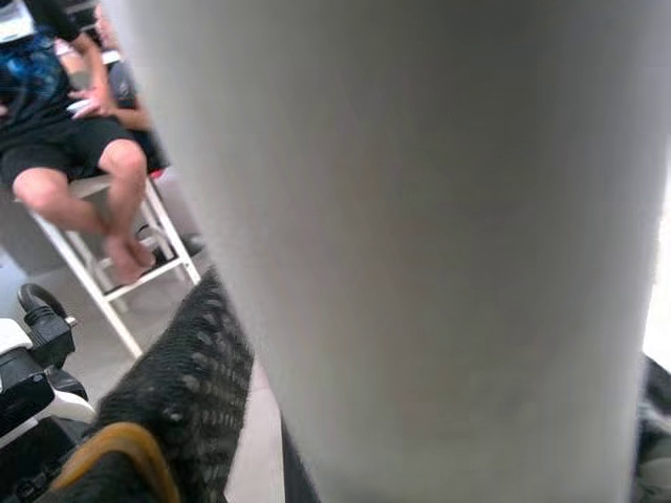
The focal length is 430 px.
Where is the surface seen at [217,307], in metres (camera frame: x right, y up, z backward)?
(-0.019, -0.010, -0.071)

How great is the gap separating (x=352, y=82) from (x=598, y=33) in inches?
0.89

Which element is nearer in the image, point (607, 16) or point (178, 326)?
point (607, 16)

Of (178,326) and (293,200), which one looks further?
(178,326)

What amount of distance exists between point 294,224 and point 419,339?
0.81 inches

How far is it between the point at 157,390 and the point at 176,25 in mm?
48

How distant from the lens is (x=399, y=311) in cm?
5.0

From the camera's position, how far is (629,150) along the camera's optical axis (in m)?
0.04

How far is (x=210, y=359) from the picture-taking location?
0.214ft

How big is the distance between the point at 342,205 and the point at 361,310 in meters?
0.01

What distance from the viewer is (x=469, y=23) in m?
0.04

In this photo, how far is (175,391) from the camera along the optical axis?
61mm

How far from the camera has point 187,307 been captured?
0.07 meters

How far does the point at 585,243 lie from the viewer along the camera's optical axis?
4.7 cm

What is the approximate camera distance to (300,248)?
50 millimetres

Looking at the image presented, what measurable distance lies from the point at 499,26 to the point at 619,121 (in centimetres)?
1.6

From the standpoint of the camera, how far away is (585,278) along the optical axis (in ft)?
0.16

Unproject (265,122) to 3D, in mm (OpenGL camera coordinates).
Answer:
(-7, 13, -44)

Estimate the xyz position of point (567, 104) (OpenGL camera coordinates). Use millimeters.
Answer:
(23, 14, -40)
